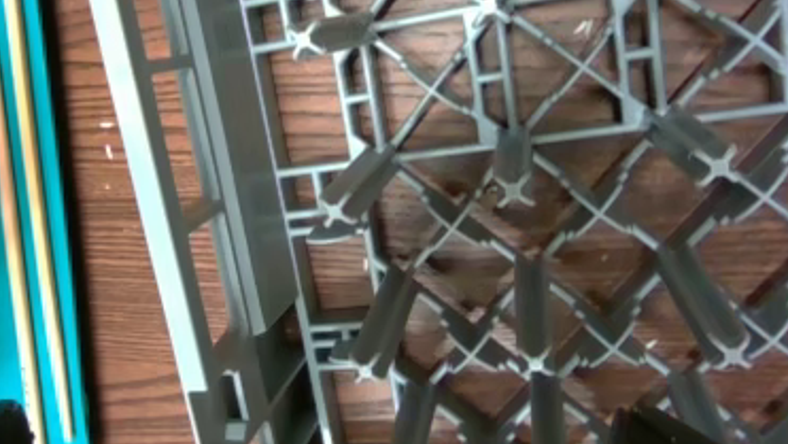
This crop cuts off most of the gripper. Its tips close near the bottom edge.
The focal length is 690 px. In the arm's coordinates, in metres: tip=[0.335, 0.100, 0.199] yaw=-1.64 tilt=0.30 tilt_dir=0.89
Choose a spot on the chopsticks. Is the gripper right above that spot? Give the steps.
Chopsticks: at (11, 213)
Where the gripper would land: (443, 157)
Gap right in the picture ≈ -0.215 m
Gap up in the picture ≈ -0.044 m
Picture right, in the arm's axes = (cos(yaw), sin(yaw)) = (cos(-1.64), sin(-1.64)) = (-0.069, -0.998)
Picture up, in the arm's axes = (-sin(yaw), cos(yaw)) = (0.998, -0.069)
Move = gap right × picture right + gap up × picture up = -0.215 × (-0.069, -0.998) + (-0.044) × (0.998, -0.069) = (-0.029, 0.218) m
Goal = tip + move = (0.335, 0.100) + (-0.029, 0.218) = (0.306, 0.318) m
Distance to move = √((-0.029)² + 0.218²) = 0.220 m
Lined up (within 0.02 m)? 0.220 ≥ 0.02, so no
